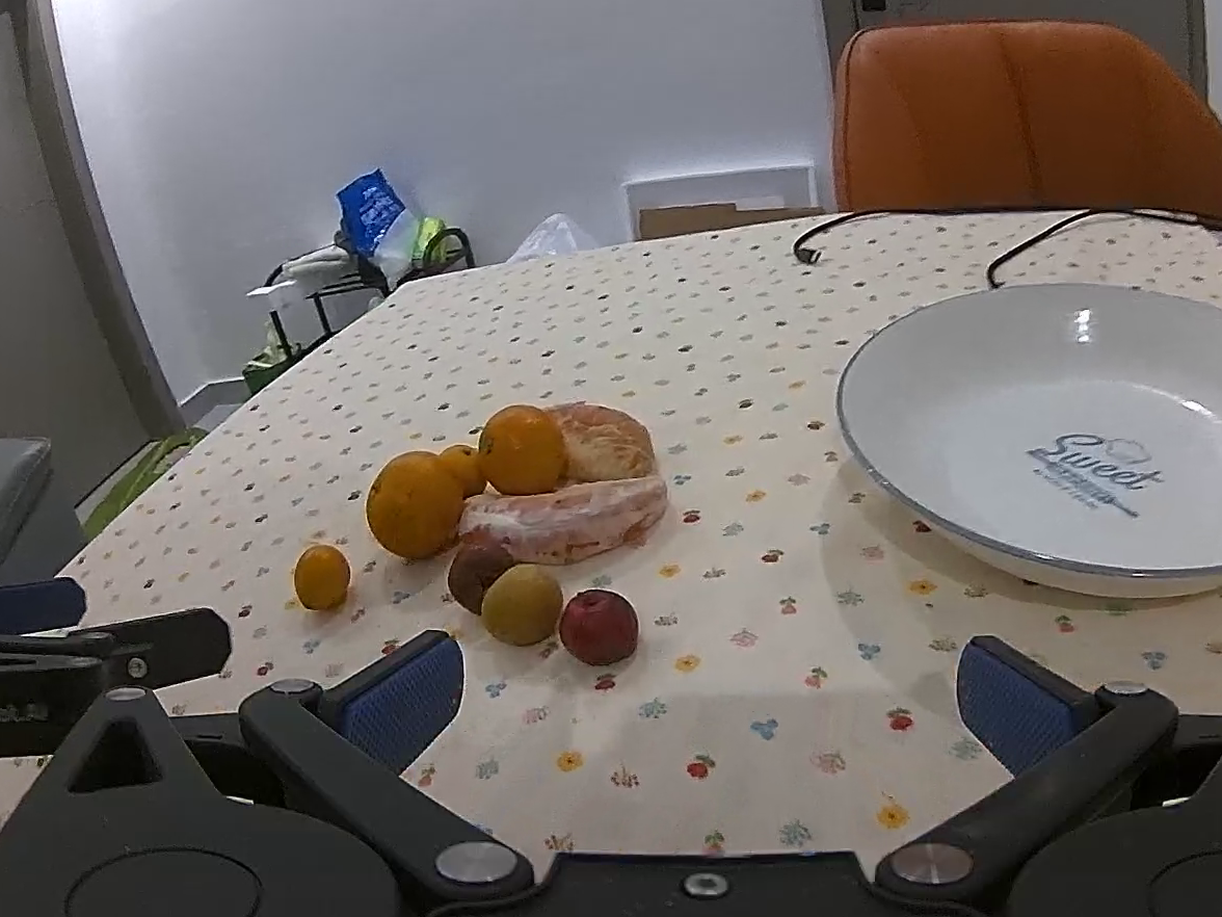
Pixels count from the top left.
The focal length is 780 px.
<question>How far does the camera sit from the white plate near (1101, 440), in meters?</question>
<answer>0.29 m</answer>
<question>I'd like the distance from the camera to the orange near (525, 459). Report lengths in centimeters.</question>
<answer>32 cm</answer>
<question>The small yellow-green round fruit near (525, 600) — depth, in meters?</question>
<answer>0.25 m</answer>
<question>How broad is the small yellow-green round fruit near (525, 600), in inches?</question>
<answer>1 in</answer>
